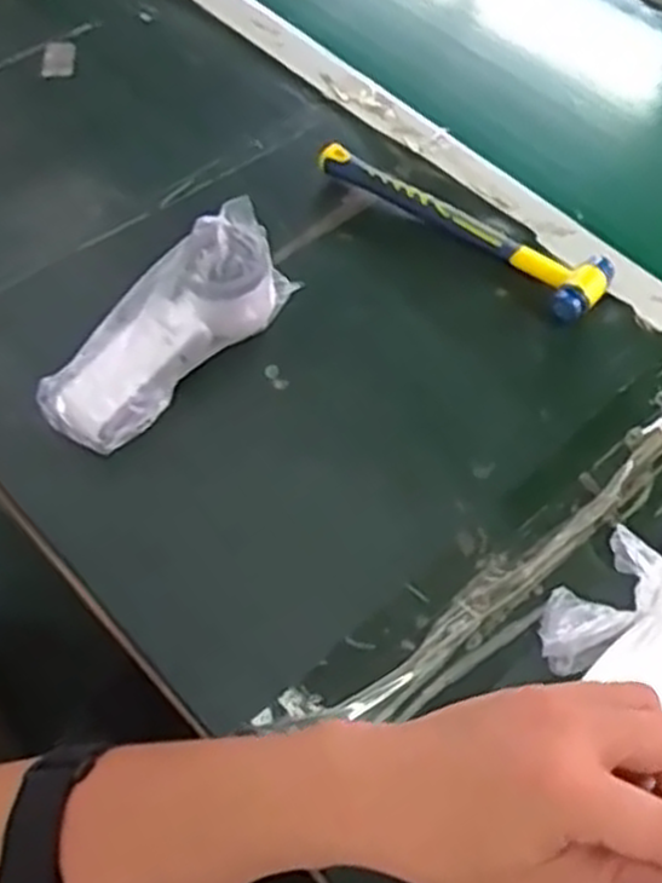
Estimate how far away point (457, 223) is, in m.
0.688
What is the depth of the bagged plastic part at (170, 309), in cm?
60.9
